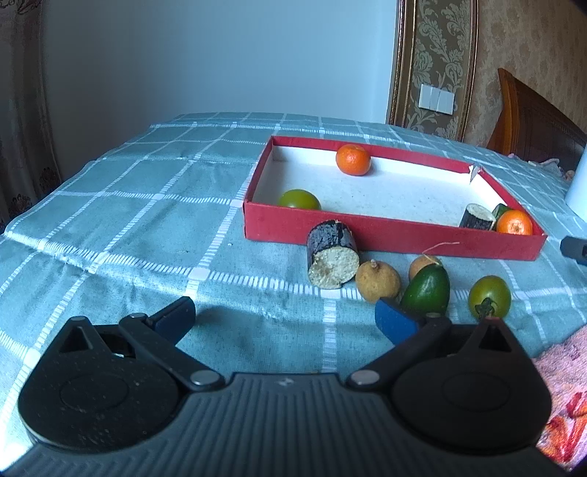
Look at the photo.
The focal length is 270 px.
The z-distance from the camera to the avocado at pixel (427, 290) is 14 cm.
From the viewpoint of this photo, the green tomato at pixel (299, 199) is 21 cm away.
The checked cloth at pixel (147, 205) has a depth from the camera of 26 cm.
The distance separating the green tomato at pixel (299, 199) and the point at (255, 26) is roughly 78 cm.
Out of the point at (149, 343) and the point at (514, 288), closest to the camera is the point at (149, 343).
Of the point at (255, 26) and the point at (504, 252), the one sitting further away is the point at (255, 26).
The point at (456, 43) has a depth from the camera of 69 cm.
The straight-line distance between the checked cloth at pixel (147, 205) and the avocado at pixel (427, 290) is 26 cm.
